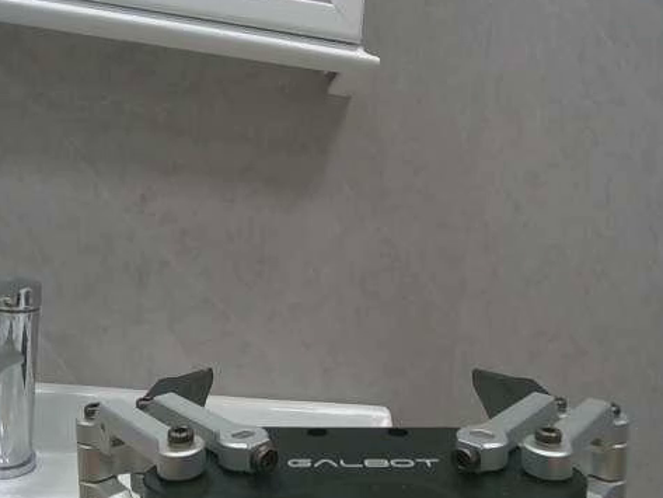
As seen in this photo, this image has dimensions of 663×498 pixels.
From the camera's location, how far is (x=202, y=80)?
616 millimetres

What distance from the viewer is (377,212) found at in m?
0.66

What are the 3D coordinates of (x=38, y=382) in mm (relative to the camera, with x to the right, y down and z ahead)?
(-330, 150, 601)

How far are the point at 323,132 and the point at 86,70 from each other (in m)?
0.27

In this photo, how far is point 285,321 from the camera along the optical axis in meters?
0.65

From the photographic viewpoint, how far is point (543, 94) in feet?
2.26

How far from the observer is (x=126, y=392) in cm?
61.6

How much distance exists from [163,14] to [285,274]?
0.30 meters

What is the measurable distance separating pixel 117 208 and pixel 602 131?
23.76 inches

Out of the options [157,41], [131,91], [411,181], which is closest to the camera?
[157,41]

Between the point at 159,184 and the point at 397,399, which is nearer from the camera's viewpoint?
the point at 159,184

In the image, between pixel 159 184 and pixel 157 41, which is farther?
pixel 159 184

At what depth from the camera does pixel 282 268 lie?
643 mm

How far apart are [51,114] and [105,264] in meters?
0.17

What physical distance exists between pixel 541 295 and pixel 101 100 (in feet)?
1.89

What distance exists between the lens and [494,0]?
2.205 feet

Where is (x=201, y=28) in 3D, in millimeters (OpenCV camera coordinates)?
(-121, -204, 503)

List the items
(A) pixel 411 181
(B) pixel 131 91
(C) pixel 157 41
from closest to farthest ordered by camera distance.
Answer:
(C) pixel 157 41, (B) pixel 131 91, (A) pixel 411 181

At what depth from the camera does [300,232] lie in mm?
644

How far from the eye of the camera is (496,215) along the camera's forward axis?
26.99 inches

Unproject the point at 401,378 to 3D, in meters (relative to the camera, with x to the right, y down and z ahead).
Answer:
(0.086, 0.159, 0.675)

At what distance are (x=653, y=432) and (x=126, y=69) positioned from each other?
80.9 centimetres

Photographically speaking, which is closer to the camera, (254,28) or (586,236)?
(254,28)
